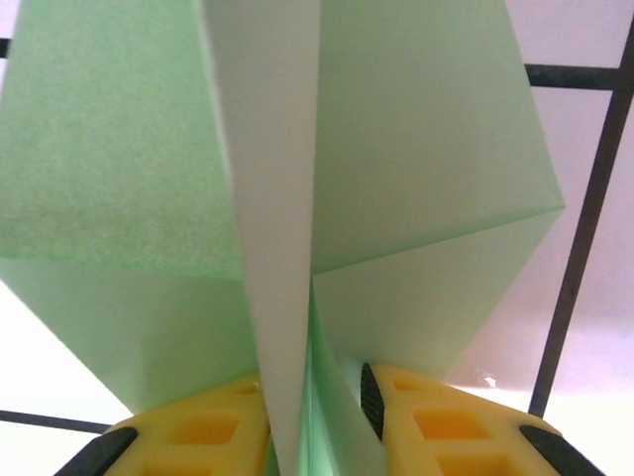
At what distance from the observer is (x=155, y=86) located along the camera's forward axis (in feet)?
0.20

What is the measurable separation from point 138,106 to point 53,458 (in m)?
0.12

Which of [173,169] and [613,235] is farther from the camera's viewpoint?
[613,235]

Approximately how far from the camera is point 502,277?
83 millimetres

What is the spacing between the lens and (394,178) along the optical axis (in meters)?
0.07

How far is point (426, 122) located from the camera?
0.07 metres

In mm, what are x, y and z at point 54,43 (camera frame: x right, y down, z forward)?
(-41, -31, 60)

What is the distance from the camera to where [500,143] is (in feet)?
0.24

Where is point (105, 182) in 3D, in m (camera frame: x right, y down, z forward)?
(-0.033, -0.009, 0.061)

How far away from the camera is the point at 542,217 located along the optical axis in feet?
0.26

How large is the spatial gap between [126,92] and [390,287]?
0.188ft

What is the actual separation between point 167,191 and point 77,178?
14 millimetres

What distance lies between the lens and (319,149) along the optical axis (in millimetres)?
73

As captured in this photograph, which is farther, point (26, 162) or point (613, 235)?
point (613, 235)

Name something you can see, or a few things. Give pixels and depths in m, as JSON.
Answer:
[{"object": "paper plane", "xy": [416, 169], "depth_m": 0.074}]

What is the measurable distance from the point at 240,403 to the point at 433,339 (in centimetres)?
4.1

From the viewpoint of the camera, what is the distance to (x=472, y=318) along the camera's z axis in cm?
8.5
